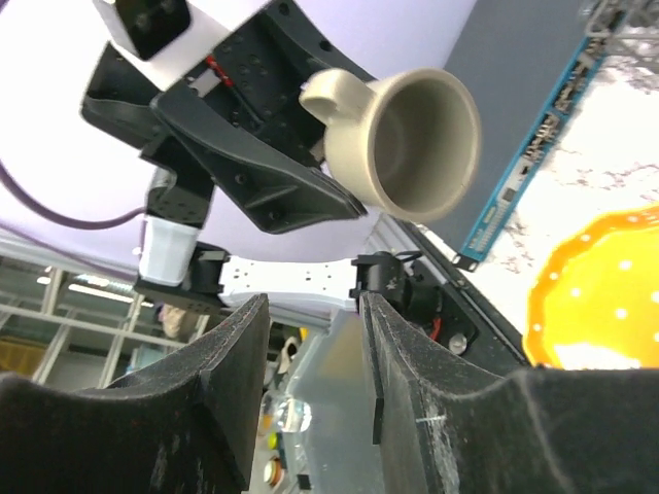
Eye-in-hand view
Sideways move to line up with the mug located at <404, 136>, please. 44 millimetres right, roughly.
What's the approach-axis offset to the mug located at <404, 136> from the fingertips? It's 99 millimetres.
